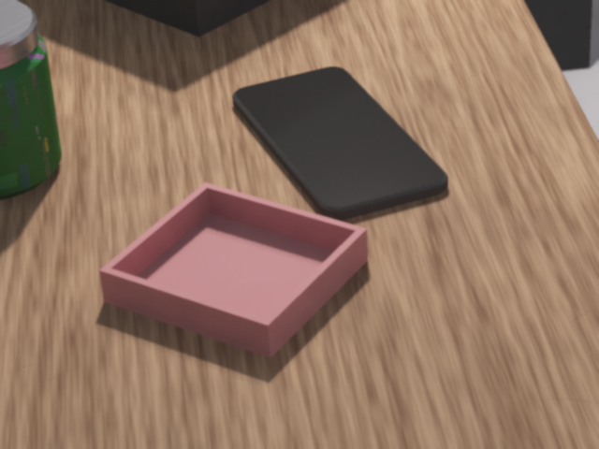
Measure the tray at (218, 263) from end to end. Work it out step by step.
Actual span ≈ 10.9 cm
Edge pixels: (135, 240), (330, 296)
Apparent span = √((330 − 135)² + (296 − 240)²) = 203 px
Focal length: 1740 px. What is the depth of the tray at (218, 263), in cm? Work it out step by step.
Depth = focal length × actual span / apparent span = 1740 × 10.9 / 203 = 93.4 cm
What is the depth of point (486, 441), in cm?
80.4
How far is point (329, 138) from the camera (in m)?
1.029
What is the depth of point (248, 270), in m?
0.926
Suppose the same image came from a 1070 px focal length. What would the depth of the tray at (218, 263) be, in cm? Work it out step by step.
Depth = focal length × actual span / apparent span = 1070 × 10.9 / 203 = 57.5 cm
